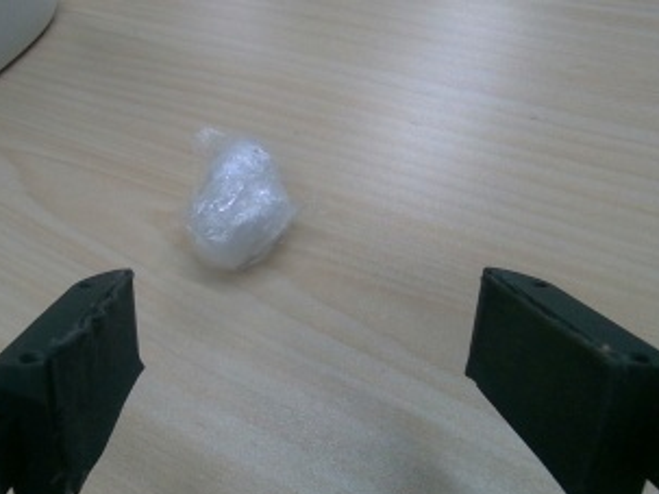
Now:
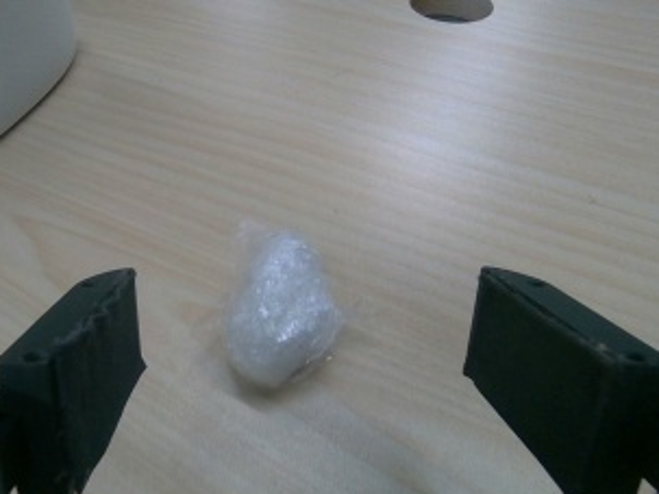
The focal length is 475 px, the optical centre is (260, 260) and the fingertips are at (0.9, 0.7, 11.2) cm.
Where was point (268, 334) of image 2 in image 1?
[224, 218]
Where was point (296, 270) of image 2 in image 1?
[253, 169]
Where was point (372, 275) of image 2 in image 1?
[328, 182]
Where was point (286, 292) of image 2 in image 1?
[243, 186]
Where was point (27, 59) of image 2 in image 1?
[9, 10]
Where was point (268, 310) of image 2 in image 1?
[225, 199]
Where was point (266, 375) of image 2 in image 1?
[224, 256]
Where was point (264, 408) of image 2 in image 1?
[225, 290]
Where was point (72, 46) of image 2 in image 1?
[53, 4]
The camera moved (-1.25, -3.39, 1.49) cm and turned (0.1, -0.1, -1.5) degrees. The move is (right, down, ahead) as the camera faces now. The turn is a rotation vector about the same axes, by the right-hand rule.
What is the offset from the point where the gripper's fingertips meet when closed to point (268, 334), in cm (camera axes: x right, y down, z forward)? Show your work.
In image 1: (224, 218)
Lens distortion: small
Corrected for the turn = (224, 218) rotated by (-0.1, 0.1, 1.5) degrees = (226, 218)
Disparity in y = 218 - 334 = -116 px
Pixels from centre = 218 - 260 = -42 px
Depth = (focal length * move down - pixels from centre * move ahead) / disparity = (475 * (-3.39) - (-42) * 1.49) / (-116) = (-1610.25 - (-62.58)) / (-116) = -1547.67 / (-116) = 13.3 cm
Right of the camera = (x - centre x) * depth / focal length = (268 - 260) * 13.3 / 475 = 0.2 cm
Down from the camera = (y - centre y) * depth / focal length = (334 - 260) * 13.3 / 475 = 2.1 cm
From the fingertips = (right, down, depth) - fingertips = (0.2, 2.1, 13.3) - (0.9, 0.7, 11.2) = (-0.7, 1.4, 2.1) cm
Between the fingers? no
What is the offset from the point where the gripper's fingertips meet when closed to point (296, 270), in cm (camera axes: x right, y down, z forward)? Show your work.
In image 1: (253, 169)
Lens distortion: small
Corrected for the turn = (253, 169) rotated by (-0.1, 0.1, 1.5) degrees = (256, 170)
Disparity in y = 170 - 270 = -100 px
Pixels from centre = 170 - 260 = -90 px
Depth = (focal length * move down - pixels from centre * move ahead) / disparity = (475 * (-3.39) - (-90) * 1.49) / (-100) = (-1610.25 - (-134.1)) / (-100) = -1476.15 / (-100) = 14.8 cm
Right of the camera = (x - centre x) * depth / focal length = (296 - 260) * 14.8 / 475 = 1.1 cm
Down from the camera = (y - centre y) * depth / focal length = (270 - 260) * 14.8 / 475 = 0.3 cm
From the fingertips = (right, down, depth) - fingertips = (1.1, 0.3, 14.8) - (0.9, 0.7, 11.2) = (0.2, -0.4, 3.6) cm
Between the fingers? no
